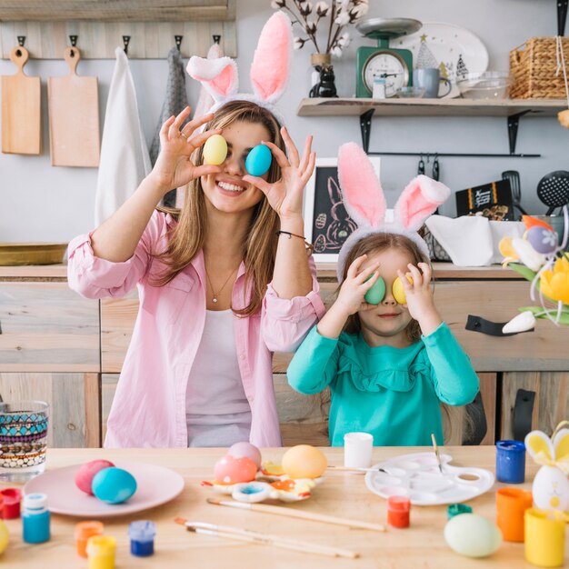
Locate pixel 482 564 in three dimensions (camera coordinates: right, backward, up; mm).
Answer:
(209, -729, -297)

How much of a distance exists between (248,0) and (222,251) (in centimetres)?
141

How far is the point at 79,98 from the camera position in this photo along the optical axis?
262 cm

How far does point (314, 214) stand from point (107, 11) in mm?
1045

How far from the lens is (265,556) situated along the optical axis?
744 mm

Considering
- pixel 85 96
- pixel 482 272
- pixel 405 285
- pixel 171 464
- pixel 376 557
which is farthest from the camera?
pixel 85 96

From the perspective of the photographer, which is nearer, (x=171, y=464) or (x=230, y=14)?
(x=171, y=464)

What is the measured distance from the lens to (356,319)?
1.54m

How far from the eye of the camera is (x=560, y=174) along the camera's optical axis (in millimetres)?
2568

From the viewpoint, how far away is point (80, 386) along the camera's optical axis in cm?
223

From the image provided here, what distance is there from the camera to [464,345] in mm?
2219

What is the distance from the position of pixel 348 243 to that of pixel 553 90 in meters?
1.38

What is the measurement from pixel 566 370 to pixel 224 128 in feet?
4.72

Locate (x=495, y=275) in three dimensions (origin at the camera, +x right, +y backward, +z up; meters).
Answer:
(0.68, -2.21, 0.03)

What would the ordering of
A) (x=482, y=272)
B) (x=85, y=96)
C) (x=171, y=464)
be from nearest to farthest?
(x=171, y=464) → (x=482, y=272) → (x=85, y=96)

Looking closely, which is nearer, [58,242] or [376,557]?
[376,557]

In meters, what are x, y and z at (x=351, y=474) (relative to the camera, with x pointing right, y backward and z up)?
(0.10, -1.01, -0.28)

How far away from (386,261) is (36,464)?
2.60 feet

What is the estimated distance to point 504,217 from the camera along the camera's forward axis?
254cm

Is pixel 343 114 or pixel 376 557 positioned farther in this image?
pixel 343 114

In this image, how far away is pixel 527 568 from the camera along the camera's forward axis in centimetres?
72

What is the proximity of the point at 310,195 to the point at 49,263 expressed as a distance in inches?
37.2

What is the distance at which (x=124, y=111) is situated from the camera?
2518 millimetres
